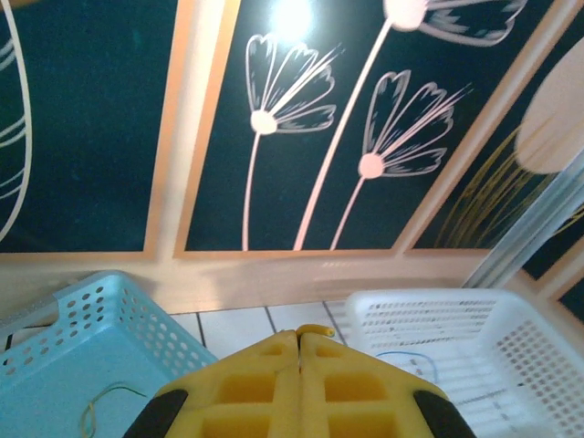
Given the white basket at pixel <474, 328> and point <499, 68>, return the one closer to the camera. Point <499, 68>, by the look of it.
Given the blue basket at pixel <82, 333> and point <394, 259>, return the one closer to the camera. The blue basket at pixel <82, 333>, by the look of it.
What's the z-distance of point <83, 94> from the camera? Depth: 266 millimetres.
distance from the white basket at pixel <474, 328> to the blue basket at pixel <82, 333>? Approximately 567 millimetres.
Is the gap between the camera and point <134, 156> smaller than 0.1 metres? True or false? False.
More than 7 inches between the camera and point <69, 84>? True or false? True.
